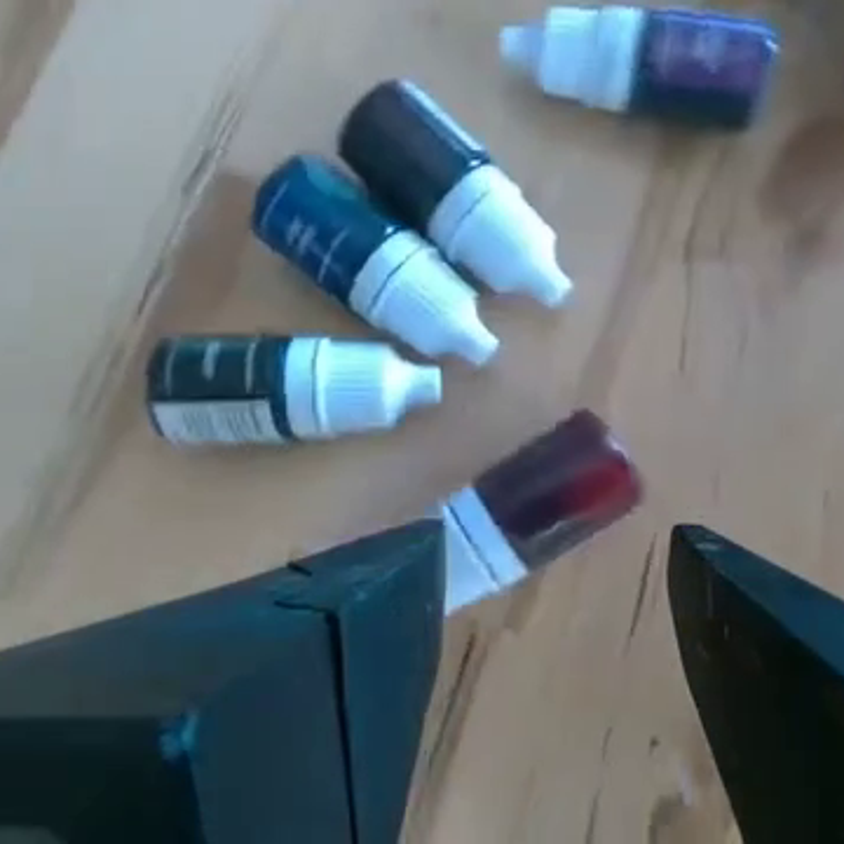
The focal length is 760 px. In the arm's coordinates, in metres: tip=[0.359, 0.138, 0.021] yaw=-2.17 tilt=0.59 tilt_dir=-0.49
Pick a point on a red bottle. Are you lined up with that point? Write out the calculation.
Red bottle: at (552, 498)
Spot straight below the gripper: (567, 558)
Error right in the image ≈ -0.002 m
Error up in the image ≈ 0.010 m
Image right, in the arm's axes = (cos(yaw), sin(yaw)) = (cos(-2.17), sin(-2.17)) = (-0.564, -0.826)
Image up, in the arm's axes = (-sin(yaw), cos(yaw)) = (0.826, -0.564)
Move = error right * image right + error up * image up = -0.002 * (-0.564, -0.826) + 0.010 * (0.826, -0.564) = (0.009, -0.004) m
Goal = tip + move = (0.359, 0.138) + (0.009, -0.004) = (0.368, 0.134) m
Distance to move = sqrt(0.009^2 + (-0.004)^2) = 0.010 m
Lined up (within 0.02 m)? 0.010 < 0.02, so yes
